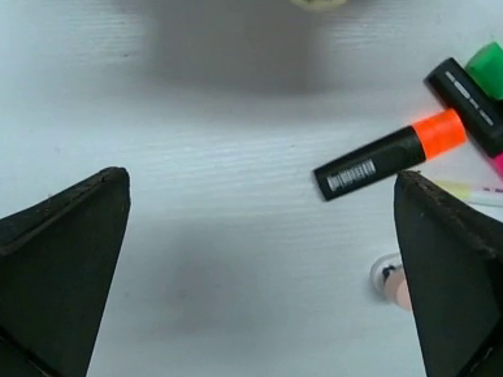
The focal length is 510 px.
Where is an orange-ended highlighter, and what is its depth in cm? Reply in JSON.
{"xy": [433, 137], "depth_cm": 34.3}
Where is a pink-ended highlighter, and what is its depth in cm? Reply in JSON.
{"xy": [497, 137], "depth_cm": 34.9}
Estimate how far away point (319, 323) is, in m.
0.352
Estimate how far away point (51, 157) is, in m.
0.325
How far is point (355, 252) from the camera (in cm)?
35.4
